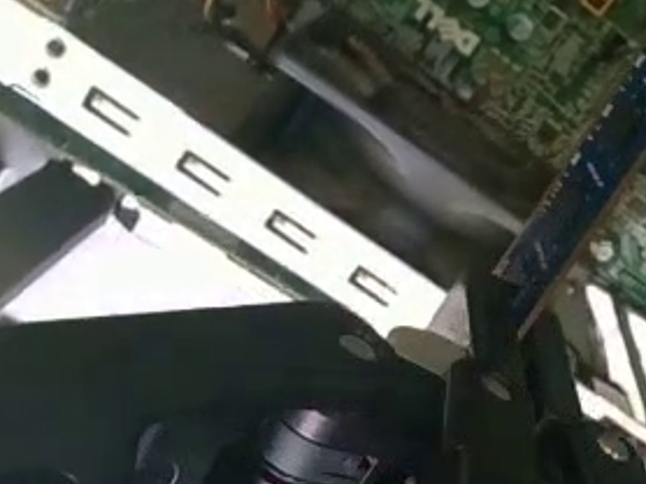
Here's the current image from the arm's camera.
I'd like to know which is nearer the camera: the surface at <438, 52> or the surface at <319, 150>.
[a] the surface at <438, 52>
[b] the surface at <319, 150>
-> b
The surface at <126, 84> and the surface at <563, 140>: which of them is farther from the lens?
[a] the surface at <126, 84>
[b] the surface at <563, 140>
-> b
Determine the distance from the surface at <184, 243> to the surface at <126, 84>.
[a] 16.3 centimetres
[b] 22.9 centimetres
[c] 11.6 centimetres
-> c
